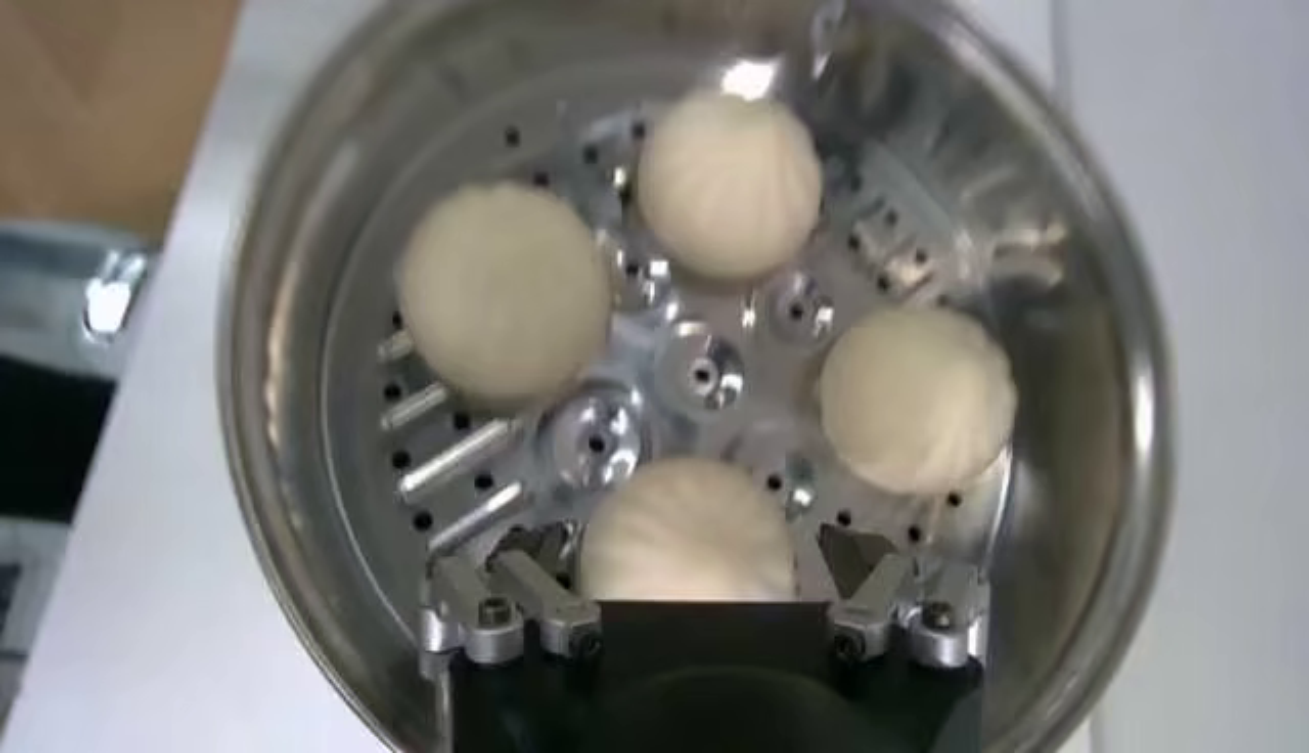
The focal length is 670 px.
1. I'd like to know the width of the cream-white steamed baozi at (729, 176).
70 mm.
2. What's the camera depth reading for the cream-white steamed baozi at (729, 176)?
247 mm.
